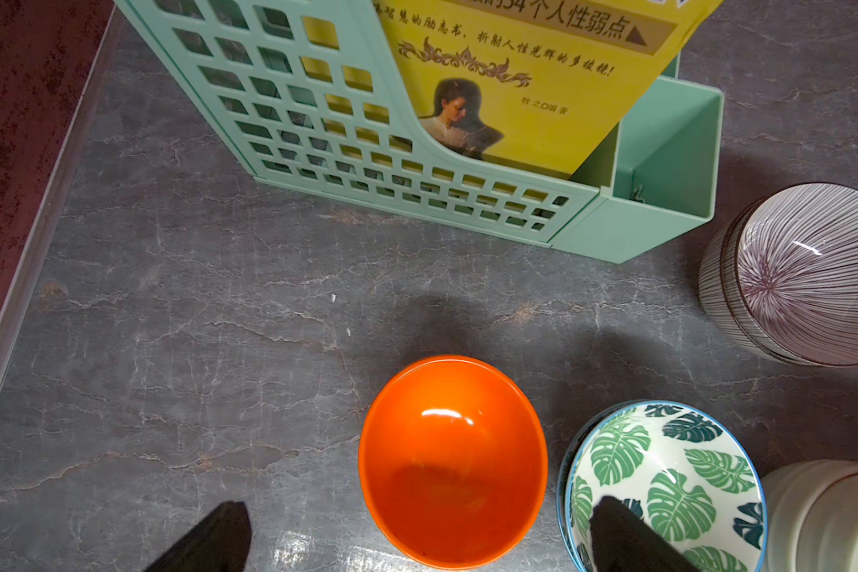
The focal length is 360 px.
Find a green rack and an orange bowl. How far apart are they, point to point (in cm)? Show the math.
Green rack: pixel (324, 133), depth ≈ 22.0 cm
Orange bowl: pixel (451, 445), depth ≈ 25.2 cm
Gap in the image plane ≈ 20.8 cm
Depth gap = 25.2 - 22.0 = 3.2 cm
Total distance = √(gap in the image plane² + depth gap²) = √(20.8² + 3.2²) = 21.0 cm
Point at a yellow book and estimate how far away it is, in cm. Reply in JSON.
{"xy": [525, 75], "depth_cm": 16.8}
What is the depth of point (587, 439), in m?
0.218
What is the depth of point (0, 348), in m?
0.284
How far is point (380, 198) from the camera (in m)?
0.283
